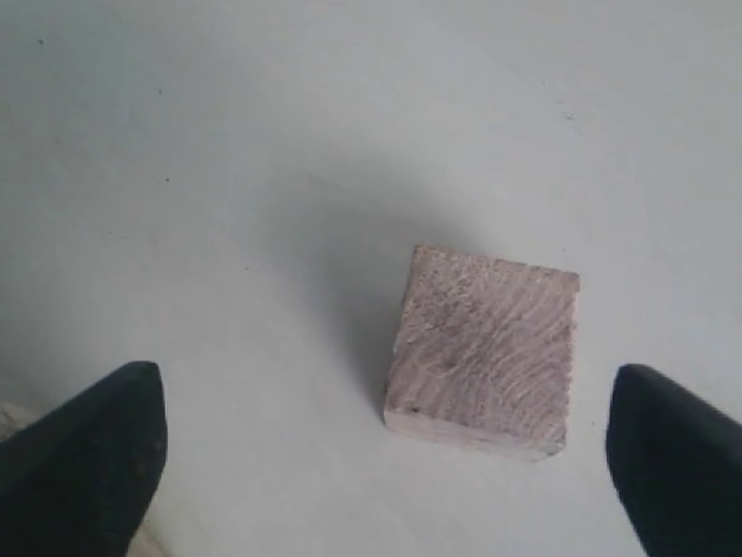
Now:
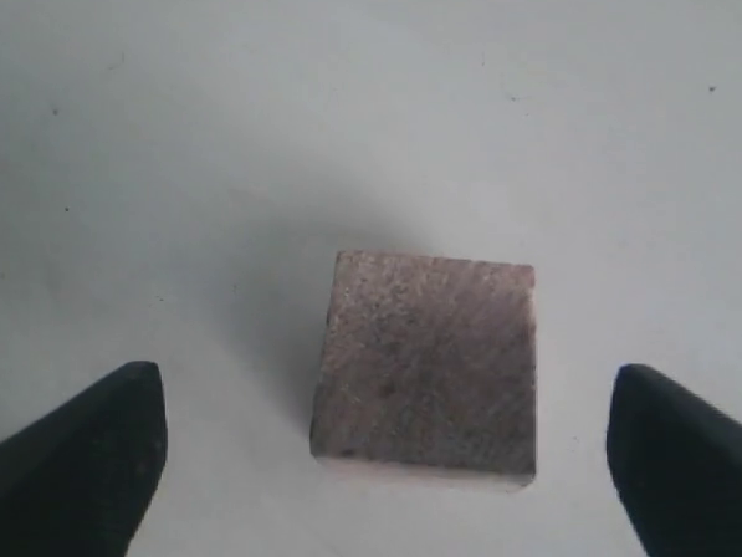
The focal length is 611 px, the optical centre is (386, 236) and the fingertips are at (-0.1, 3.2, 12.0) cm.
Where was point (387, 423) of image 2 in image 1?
[448, 390]
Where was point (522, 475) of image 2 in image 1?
[555, 444]
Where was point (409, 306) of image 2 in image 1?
[472, 297]
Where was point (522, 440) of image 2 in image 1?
[557, 416]
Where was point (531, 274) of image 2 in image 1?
[577, 280]
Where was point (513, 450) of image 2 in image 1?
[550, 423]
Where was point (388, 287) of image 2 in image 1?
[455, 280]
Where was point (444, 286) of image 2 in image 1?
[503, 284]
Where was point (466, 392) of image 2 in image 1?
[514, 373]
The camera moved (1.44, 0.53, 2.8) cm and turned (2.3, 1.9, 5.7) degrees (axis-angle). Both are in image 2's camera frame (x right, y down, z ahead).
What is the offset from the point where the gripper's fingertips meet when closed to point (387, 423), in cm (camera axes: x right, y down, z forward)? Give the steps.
Match in image 1: (448, 390)
Lens distortion: small
Corrected for the turn = (448, 390) rotated by (-2.3, -1.9, -5.7) degrees = (444, 410)
Disparity in x = 444 − 387 = 57 px
Pixels from centre = 444 − 386 = 58 px
Depth = (focal length × move right − pixels from centre × move ahead) / disparity = (611 × 1.44 − 58 × 2.8) / 57 = (879.84 − 162.4) / 57 = 717.44 / 57 = 12.6 cm
Right of the camera = (x − centre x) × depth / focal length = (387 − 386) × 12.6 / 611 = 0.0 cm
Down from the camera = (y − centre y) × depth / focal length = (423 − 236) × 12.6 / 611 = 3.9 cm
Offset = (right, down, depth) − fingertips = (0.0, 3.9, 12.6) − (-0.1, 3.2, 12.0) = (0.1, 0.7, 0.6) cm
If I closed now, would that point be between the fingertips? yes
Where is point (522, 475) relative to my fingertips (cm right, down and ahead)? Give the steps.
Match in image 1: (555, 444)
Lens distortion: small
Corrected for the turn = (555, 444) rotated by (-2.3, -1.9, -5.7) degrees = (557, 453)
Disparity in x = 557 − 522 = 35 px
Pixels from centre = 557 − 386 = 171 px
Depth = (focal length × move right − pixels from centre × move ahead) / disparity = (611 × 1.44 − 171 × 2.8) / 35 = (879.84 − 478.8) / 35 = 401.04 / 35 = 11.5 cm
Right of the camera = (x − centre x) × depth / focal length = (522 − 386) × 11.5 / 611 = 2.6 cm
Down from the camera = (y − centre y) × depth / focal length = (475 − 236) × 11.5 / 611 = 4.5 cm
Offset = (right, down, depth) − fingertips = (2.6, 4.5, 11.5) − (-0.1, 3.2, 12.0) = (2.7, 1.3, -0.5) cm
If I closed now, would that point be between the fingertips? maybe
